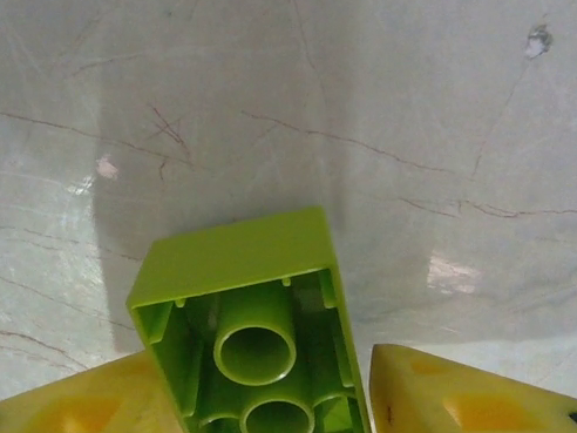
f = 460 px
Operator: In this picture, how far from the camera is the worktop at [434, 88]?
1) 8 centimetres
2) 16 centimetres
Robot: 1) 8 centimetres
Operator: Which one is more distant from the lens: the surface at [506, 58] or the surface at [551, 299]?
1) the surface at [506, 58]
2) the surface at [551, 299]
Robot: 2) the surface at [551, 299]
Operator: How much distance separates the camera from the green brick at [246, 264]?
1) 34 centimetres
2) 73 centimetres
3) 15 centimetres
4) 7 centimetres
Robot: 4) 7 centimetres
